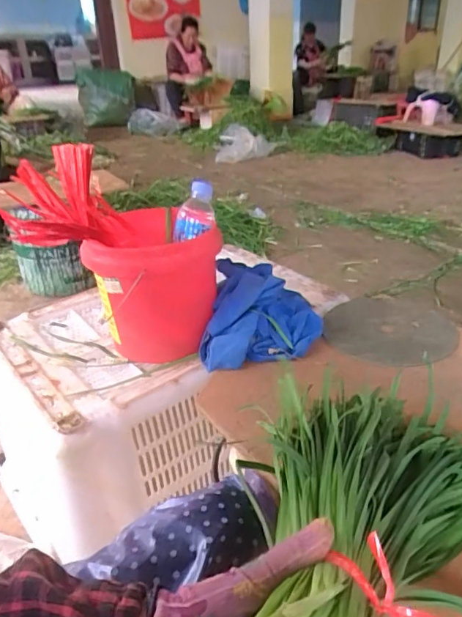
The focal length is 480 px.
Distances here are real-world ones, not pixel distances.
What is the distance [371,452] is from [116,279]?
0.428 metres

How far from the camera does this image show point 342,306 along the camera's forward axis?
0.870 metres

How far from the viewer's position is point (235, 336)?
2.397 ft

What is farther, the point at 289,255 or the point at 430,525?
the point at 289,255

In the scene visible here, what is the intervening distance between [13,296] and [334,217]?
5.210 ft

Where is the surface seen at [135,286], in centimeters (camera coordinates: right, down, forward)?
(-13.1, -3.0, 67.4)

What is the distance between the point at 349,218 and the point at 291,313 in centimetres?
189.8

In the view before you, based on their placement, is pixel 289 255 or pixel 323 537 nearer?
pixel 323 537

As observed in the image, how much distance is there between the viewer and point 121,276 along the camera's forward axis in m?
0.681

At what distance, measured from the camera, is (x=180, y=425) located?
2.329 feet

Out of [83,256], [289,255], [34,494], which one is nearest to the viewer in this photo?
[83,256]

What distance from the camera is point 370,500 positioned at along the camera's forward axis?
0.370 m

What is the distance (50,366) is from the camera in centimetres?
76.3

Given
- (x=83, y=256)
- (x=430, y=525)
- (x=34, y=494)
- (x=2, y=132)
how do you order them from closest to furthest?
(x=430, y=525) < (x=83, y=256) < (x=34, y=494) < (x=2, y=132)

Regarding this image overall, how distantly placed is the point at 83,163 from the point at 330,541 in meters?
0.549

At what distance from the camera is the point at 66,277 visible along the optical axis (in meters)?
1.787

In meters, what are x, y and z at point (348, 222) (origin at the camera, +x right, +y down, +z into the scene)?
(0.613, -0.446, 2.478)

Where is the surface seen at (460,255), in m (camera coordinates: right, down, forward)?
(1.014, -0.235, 2.083)

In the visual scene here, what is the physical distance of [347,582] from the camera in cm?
29.1

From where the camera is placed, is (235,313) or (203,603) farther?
(235,313)

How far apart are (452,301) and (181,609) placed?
1563 millimetres

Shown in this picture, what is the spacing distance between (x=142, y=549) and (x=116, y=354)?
43.8 cm

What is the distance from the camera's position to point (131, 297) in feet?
2.260
